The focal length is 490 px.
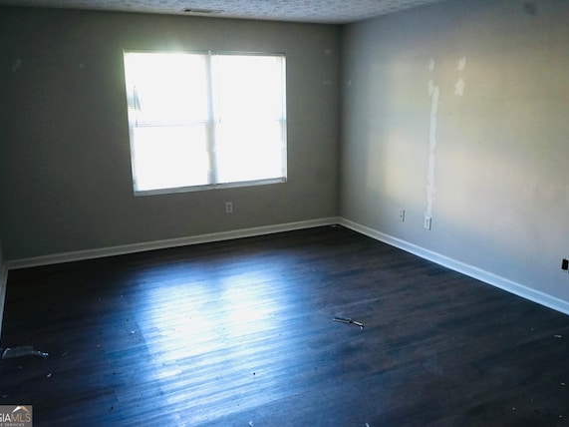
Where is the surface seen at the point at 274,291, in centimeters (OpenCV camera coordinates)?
(-8, 64, 403)

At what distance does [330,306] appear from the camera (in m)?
3.72

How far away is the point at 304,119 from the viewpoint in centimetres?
571

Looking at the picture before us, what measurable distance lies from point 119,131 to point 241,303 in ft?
7.27

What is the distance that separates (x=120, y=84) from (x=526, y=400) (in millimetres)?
4210

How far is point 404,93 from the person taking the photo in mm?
4850

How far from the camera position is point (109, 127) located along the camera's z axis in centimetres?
478

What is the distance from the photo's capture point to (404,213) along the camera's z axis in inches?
199

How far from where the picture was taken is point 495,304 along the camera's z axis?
3705 mm

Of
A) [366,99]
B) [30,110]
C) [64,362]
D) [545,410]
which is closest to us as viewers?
[545,410]

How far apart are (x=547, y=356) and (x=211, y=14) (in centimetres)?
405

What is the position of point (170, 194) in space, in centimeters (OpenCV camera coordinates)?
(-119, -20, 517)

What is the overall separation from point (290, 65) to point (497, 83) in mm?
2368

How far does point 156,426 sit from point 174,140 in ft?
10.7

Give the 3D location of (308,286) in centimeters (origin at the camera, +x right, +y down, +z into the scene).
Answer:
(20, 61, 412)

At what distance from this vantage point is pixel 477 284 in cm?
410

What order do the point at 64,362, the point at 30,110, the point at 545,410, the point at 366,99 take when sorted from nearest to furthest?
the point at 545,410 → the point at 64,362 → the point at 30,110 → the point at 366,99

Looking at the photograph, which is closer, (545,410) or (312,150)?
(545,410)

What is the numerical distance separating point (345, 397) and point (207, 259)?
254cm

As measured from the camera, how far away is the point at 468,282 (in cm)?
415

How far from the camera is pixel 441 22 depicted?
14.1ft

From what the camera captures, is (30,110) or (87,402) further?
(30,110)
